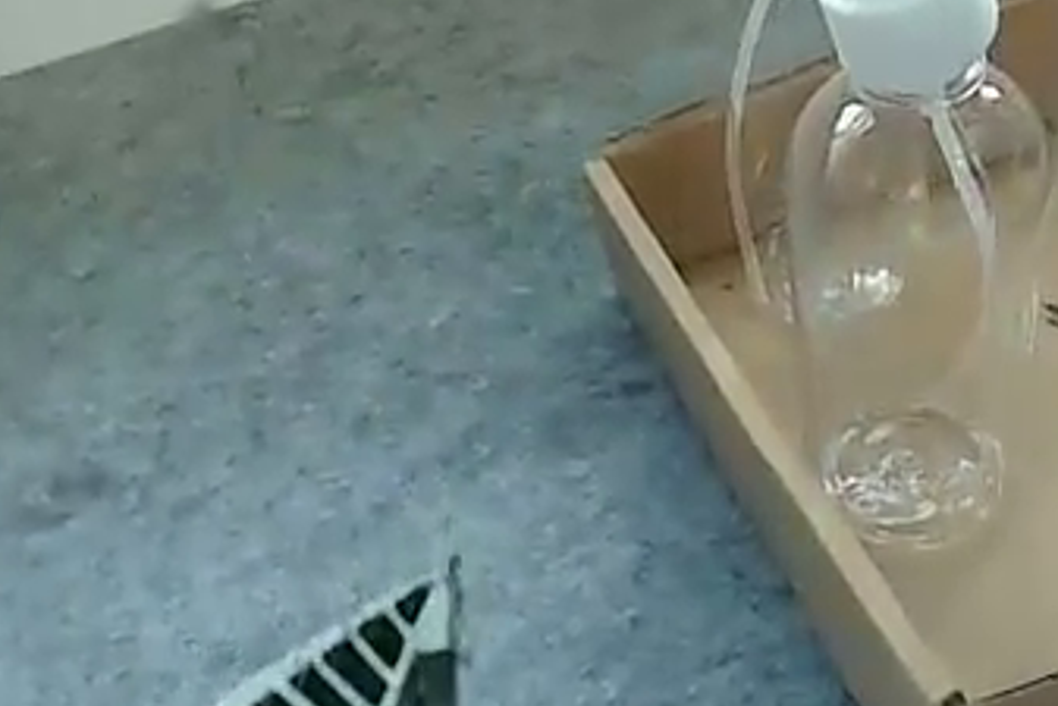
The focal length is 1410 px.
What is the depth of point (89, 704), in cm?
28.8
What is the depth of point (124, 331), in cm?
36.6
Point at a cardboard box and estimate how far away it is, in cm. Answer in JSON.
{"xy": [977, 660], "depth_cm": 25.2}
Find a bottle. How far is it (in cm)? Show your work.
Location: (921, 152)
Edges: (790, 159), (1048, 153)
Size in pixels = sqrt((1048 - 790)^2 + (159 - 153)^2) = 258 px
True size ≈ 3.9 cm
Distance = focal length * true size / size in pixels = 1410 * 3.9 / 258 = 21.3 cm
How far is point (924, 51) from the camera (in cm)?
19.2
